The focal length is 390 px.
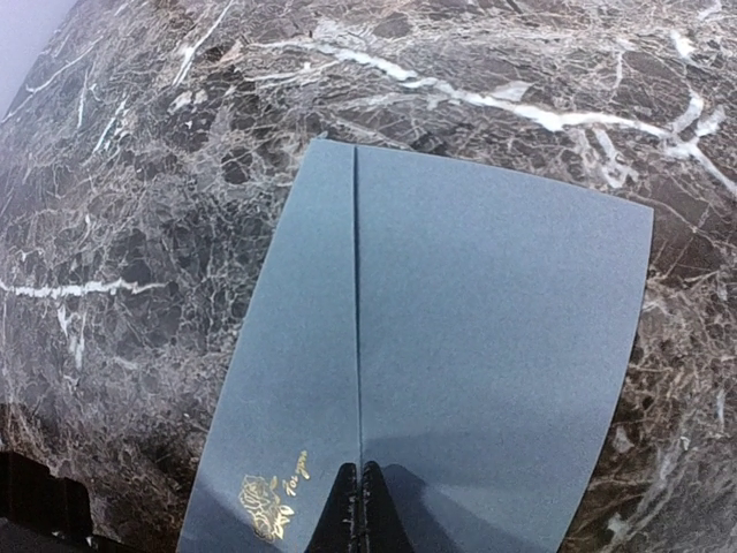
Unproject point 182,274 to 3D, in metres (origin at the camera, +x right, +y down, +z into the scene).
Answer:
(-0.067, -0.001, 0.140)

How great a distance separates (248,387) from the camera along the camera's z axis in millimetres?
117

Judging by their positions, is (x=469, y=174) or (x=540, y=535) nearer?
(x=540, y=535)

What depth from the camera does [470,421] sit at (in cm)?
9.0

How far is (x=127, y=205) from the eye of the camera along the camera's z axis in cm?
16.7

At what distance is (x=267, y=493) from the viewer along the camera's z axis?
0.105 metres

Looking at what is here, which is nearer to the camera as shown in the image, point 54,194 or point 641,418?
point 641,418

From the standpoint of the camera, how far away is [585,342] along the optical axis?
85 millimetres

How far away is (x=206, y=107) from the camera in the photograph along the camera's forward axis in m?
0.164

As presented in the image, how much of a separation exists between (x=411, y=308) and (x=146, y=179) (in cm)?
14.2

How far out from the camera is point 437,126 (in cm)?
11.8

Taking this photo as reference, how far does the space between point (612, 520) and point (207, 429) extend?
125 millimetres

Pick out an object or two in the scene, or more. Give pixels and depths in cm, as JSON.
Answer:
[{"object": "marble worktop", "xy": [138, 173], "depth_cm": 17.0}]

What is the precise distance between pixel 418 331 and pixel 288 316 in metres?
0.041

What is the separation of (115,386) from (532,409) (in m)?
0.156

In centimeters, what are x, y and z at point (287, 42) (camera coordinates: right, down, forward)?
(-3.2, -10.7, 15.6)

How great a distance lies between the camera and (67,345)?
6.40 inches

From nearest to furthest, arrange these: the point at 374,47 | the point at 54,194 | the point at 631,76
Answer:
1. the point at 631,76
2. the point at 374,47
3. the point at 54,194
